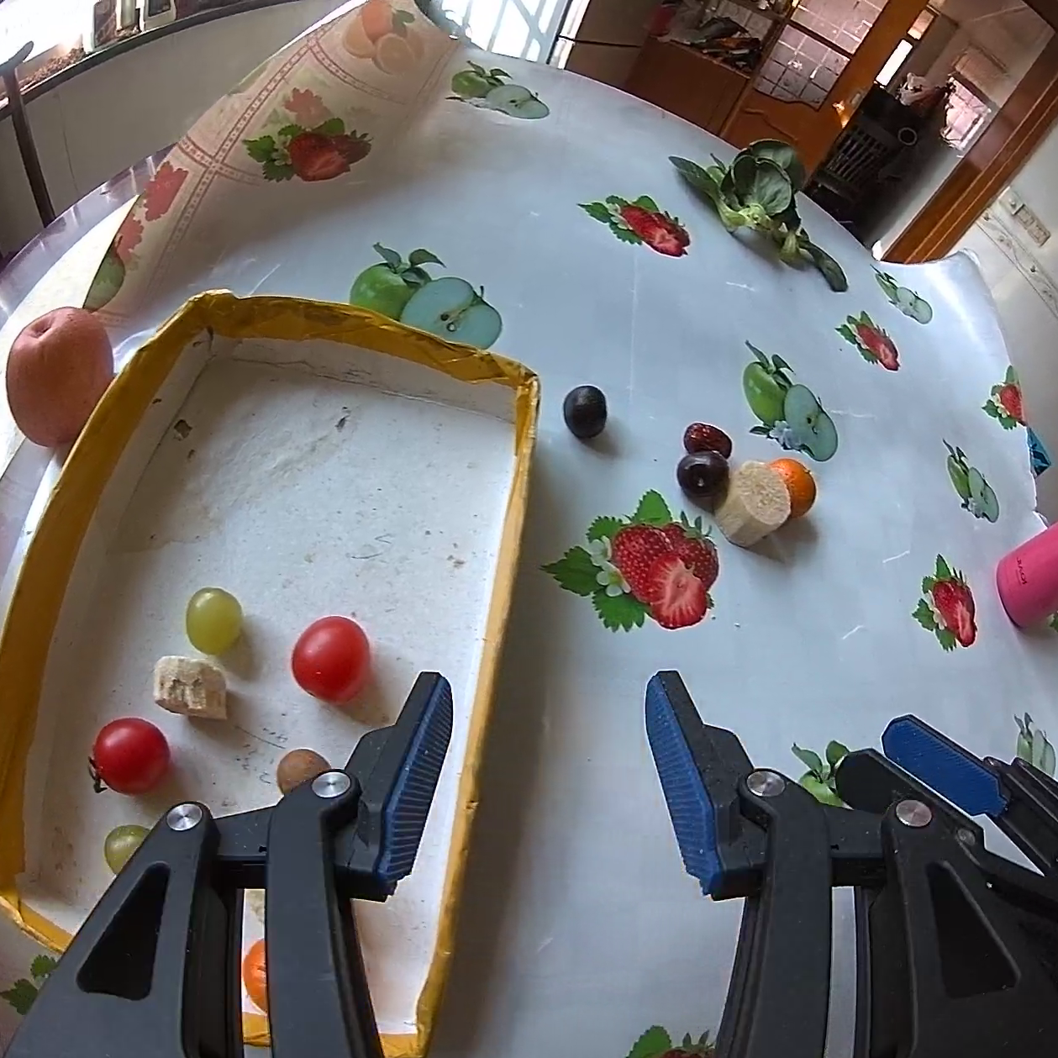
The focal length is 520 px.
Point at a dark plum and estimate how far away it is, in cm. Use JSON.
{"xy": [584, 410], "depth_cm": 25.8}
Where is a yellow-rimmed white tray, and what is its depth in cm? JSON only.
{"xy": [519, 471], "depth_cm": 21.1}
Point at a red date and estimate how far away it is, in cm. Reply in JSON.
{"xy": [706, 439], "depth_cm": 27.7}
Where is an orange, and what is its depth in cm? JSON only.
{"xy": [797, 484], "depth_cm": 26.9}
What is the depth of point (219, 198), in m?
0.233
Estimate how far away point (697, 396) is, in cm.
30.4
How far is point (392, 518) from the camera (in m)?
0.223
